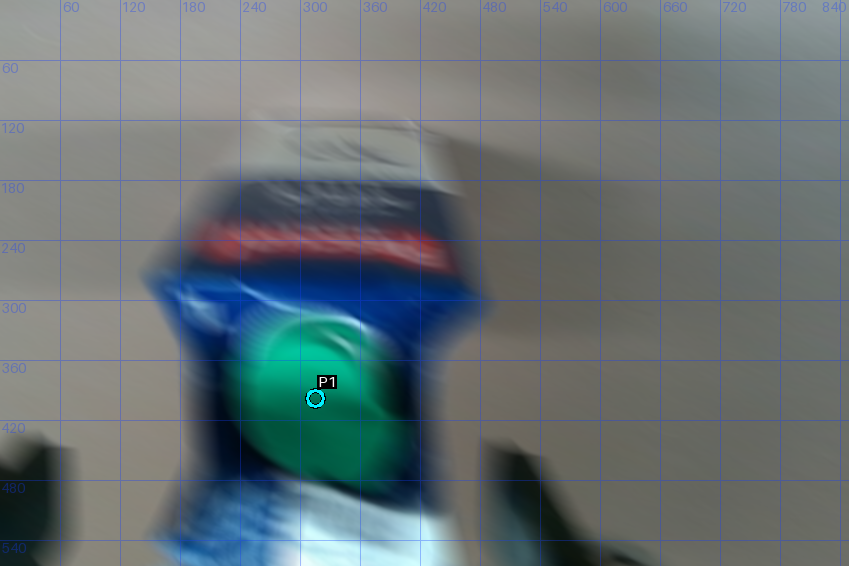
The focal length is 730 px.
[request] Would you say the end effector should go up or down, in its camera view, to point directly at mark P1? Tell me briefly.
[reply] Up, in the camera frame.
